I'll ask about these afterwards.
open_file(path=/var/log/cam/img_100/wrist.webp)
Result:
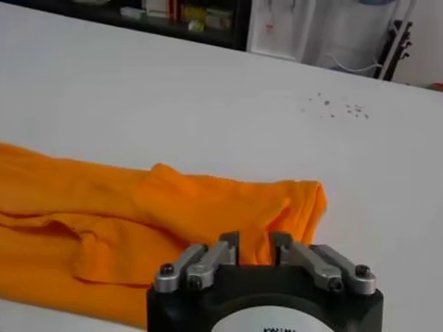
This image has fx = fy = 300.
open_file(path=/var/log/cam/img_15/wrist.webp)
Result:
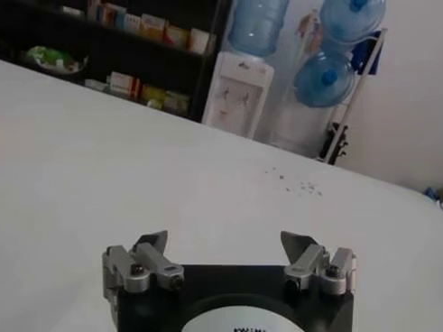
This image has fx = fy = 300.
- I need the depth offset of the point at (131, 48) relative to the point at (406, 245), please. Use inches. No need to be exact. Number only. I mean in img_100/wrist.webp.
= 13
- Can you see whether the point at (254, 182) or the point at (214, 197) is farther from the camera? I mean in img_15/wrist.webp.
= point at (254, 182)
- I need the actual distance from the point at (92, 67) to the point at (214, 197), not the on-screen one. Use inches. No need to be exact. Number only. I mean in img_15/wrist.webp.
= 75
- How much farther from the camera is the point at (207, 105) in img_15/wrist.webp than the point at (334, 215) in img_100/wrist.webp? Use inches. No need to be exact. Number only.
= 50
